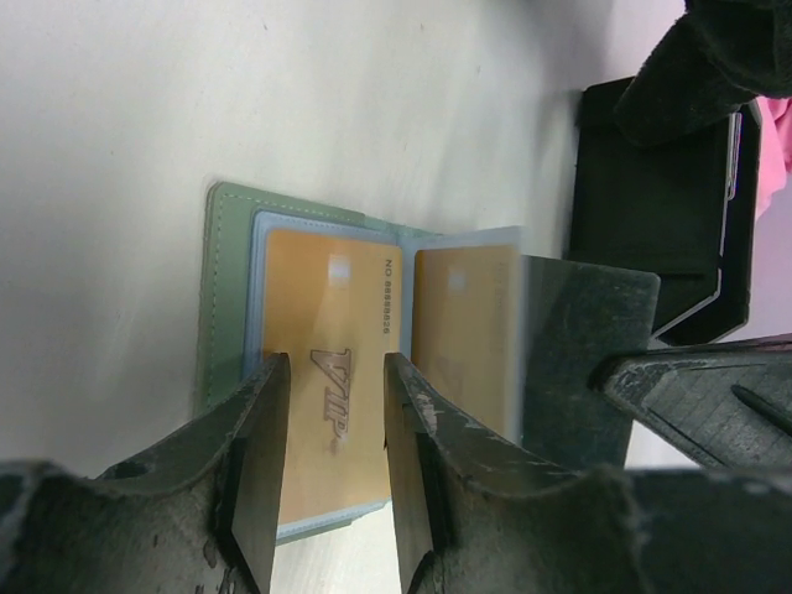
how far forward along the gripper's pointing direction is the card at (x=334, y=275) relative to the finger tips
Measure in m.

approx. 0.032 meters

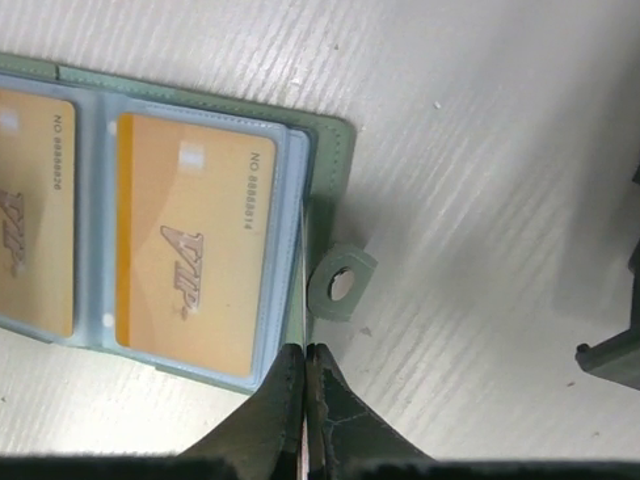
how far forward along the gripper's pointing direction is the card at (x=13, y=125) relative to the finger tips
Measure in m.

approx. 0.086 meters

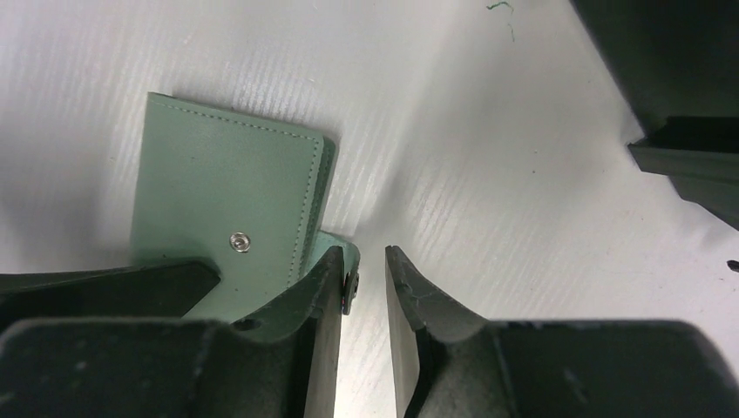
how far forward along the gripper's pointing direction is the sage-green card holder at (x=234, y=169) relative to the finger tips
Measure in m.

approx. 0.027 meters

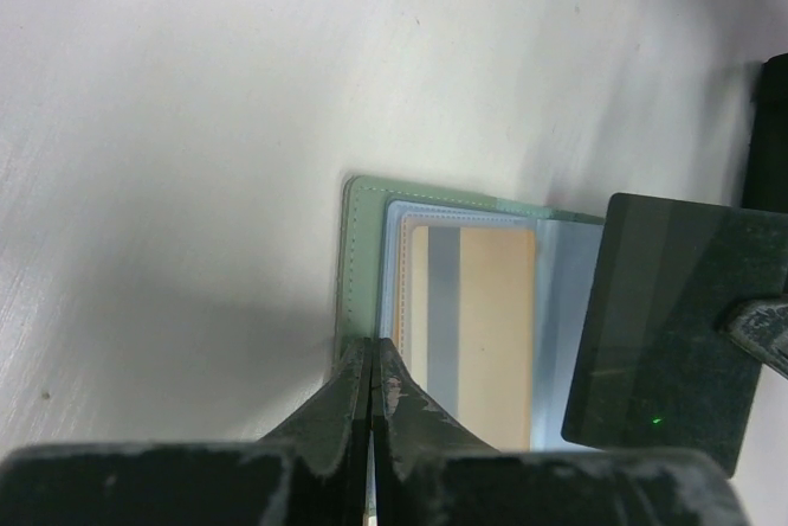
how far forward along the gripper's pointing direction is the dark rectangle at (x=693, y=257) relative to the finger tips
Measure in m.

approx. 0.025 meters

